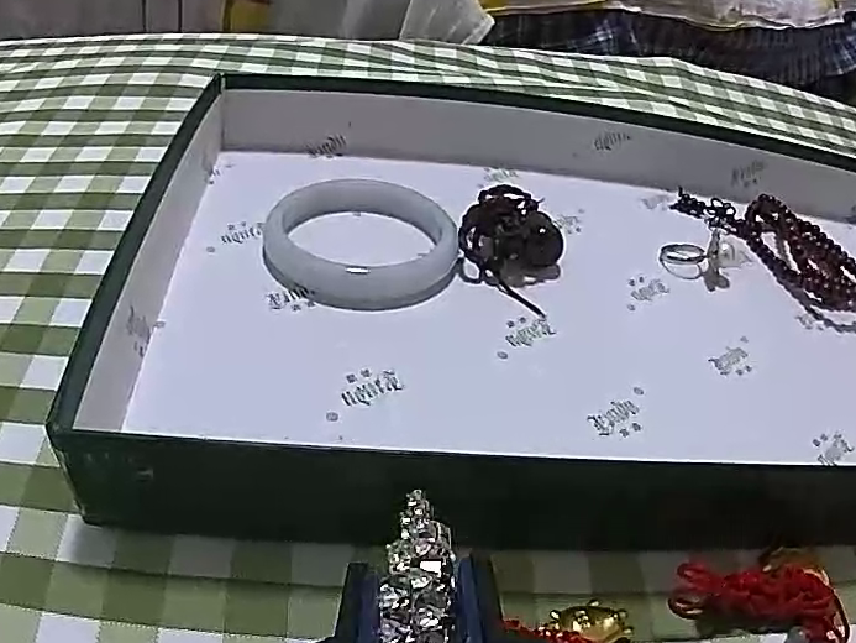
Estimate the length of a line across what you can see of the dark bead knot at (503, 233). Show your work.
Physical size ≈ 3.6 cm
Endpoints: (474, 201), (542, 275)
Size in the image = √((542 − 474)² + (275 − 201)²) = 100 px
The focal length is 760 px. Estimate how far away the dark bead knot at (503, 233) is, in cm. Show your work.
Distance = focal length × physical size ÷ size in the image = 760 × 3.6 ÷ 100 = 27.4 cm
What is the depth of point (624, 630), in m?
0.166
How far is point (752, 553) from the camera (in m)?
0.190
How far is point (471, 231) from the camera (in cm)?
26.3
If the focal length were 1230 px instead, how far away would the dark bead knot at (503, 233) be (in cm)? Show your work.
Distance = focal length × physical size ÷ size in the image = 1230 × 3.6 ÷ 100 = 44.3 cm
